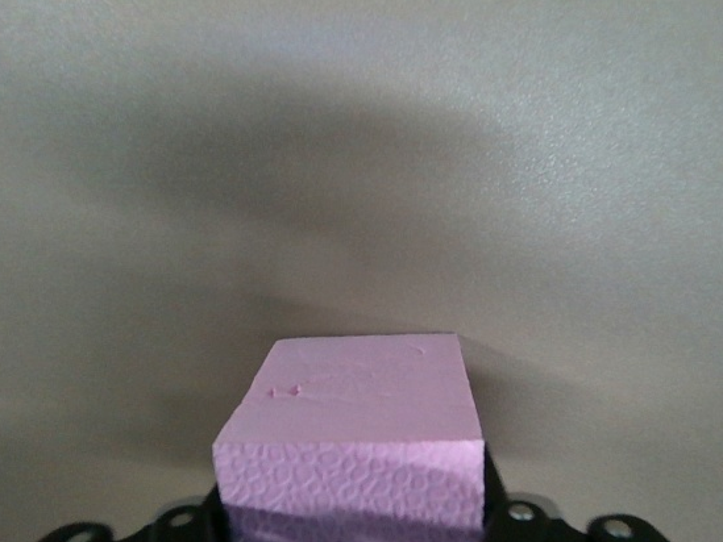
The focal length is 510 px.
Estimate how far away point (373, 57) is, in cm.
14.8
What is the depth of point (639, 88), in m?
0.15
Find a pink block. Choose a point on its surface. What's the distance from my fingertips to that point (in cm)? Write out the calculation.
Where the fingertips would meet: pixel (365, 459), depth ≈ 16.4 cm
Pink block: pixel (348, 453), depth ≈ 11.1 cm
Forward = object depth - fingertip depth = 11.1 - 16.4 = -5.3 cm
Right of the fingertips ≈ 0.0 cm
Down from the fingertips ≈ -2.1 cm
Straight-line distance = √(forward² + right² + down²) = √((-5.3)² + 0.0² + (-2.1)²) = 5.7 cm
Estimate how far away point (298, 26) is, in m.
0.15
